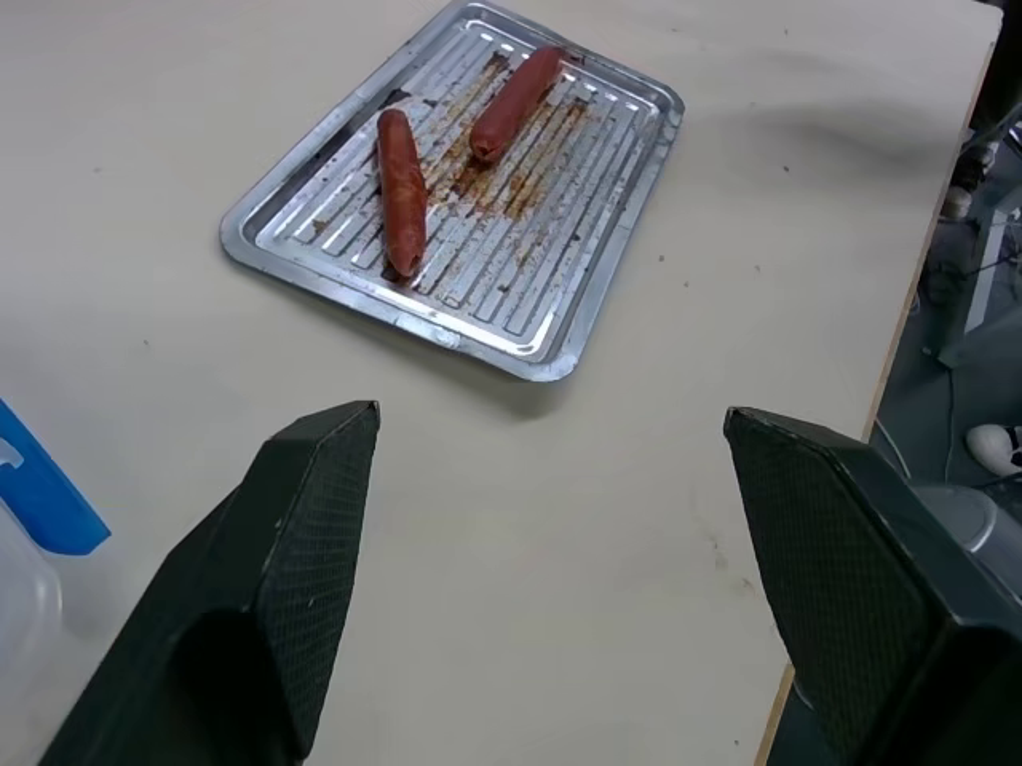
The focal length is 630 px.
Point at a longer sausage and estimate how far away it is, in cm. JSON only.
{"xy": [403, 190], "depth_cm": 24.3}
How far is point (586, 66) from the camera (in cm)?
33.4
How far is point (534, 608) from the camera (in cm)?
17.9
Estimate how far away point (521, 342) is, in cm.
22.6
